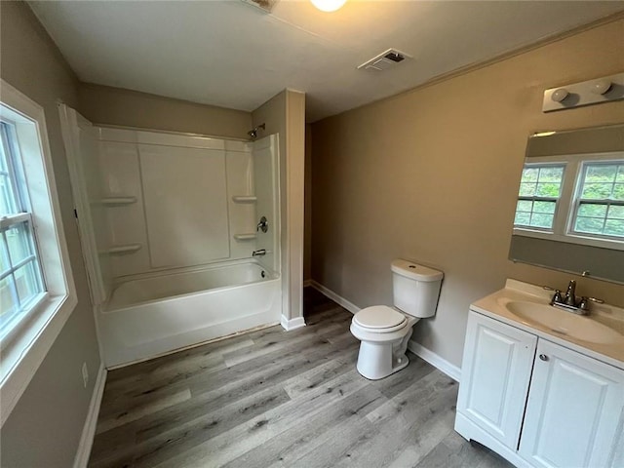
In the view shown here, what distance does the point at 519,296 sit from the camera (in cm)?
157

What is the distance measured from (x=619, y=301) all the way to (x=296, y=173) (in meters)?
2.26

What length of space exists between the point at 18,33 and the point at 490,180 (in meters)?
2.63

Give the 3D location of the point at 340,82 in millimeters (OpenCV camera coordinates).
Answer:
(233, -1230, 2098)

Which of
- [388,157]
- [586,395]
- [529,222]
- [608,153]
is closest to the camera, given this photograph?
[586,395]

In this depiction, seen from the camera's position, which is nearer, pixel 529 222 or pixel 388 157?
pixel 529 222

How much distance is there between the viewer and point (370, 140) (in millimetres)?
2602

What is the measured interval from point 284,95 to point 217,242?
70.0 inches

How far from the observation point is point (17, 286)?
1.18 meters

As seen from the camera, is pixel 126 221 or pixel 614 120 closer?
pixel 614 120

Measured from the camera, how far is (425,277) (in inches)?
79.4

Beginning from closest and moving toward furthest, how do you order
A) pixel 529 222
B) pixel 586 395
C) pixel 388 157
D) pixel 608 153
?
pixel 586 395, pixel 608 153, pixel 529 222, pixel 388 157

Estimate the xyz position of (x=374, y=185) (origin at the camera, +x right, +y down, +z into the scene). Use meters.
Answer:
(0.63, -0.49, 2.60)

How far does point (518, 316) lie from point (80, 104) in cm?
356

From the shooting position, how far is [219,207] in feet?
9.96

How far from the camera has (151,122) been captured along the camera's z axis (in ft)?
8.46

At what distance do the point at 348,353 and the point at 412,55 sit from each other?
2.34 meters

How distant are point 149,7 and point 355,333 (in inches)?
90.7

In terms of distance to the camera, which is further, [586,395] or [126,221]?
[126,221]

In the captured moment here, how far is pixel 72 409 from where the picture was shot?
1.34 m

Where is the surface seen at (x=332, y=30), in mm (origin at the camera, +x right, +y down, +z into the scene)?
(114, -1106, 1406)

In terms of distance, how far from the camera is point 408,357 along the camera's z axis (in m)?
2.29

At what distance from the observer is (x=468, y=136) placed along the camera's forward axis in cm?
183
